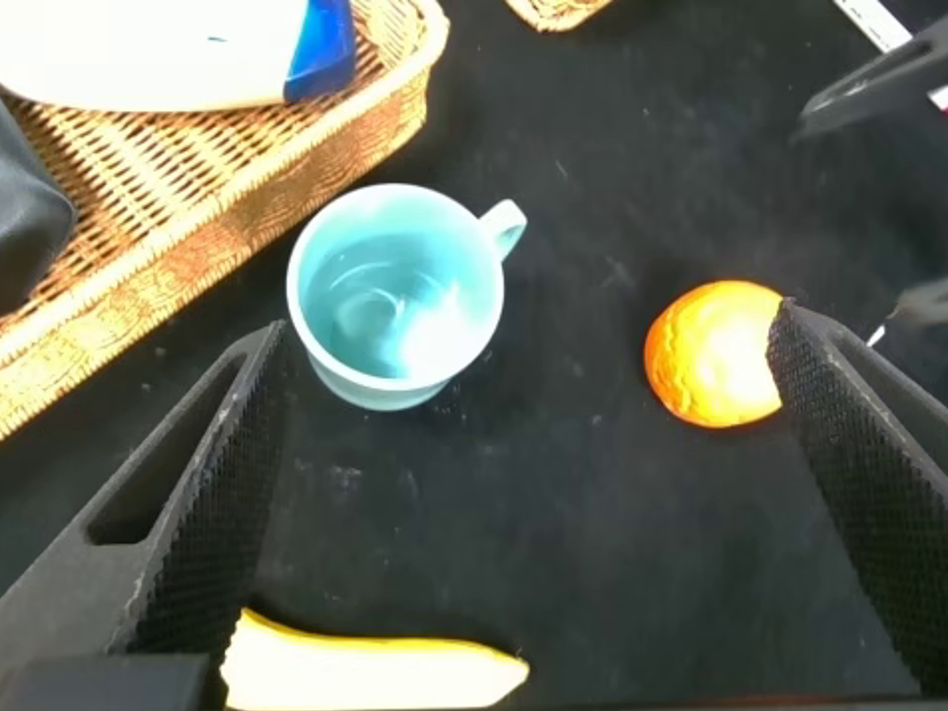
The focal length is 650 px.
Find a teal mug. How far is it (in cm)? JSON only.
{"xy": [397, 279], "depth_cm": 31.6}
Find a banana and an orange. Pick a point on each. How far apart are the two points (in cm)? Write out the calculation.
Banana: pixel (295, 670), depth ≈ 25.9 cm
Orange: pixel (711, 379), depth ≈ 29.4 cm
Gap across the image ≈ 21.5 cm
Depth gap = 29.4 − 25.9 = 3.5 cm
Total distance = √(gap across the image² + depth gap²) = √(21.5² + 3.5²) = 21.8 cm
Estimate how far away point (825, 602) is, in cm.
34.3
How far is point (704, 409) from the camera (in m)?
0.302
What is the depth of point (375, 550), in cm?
30.2
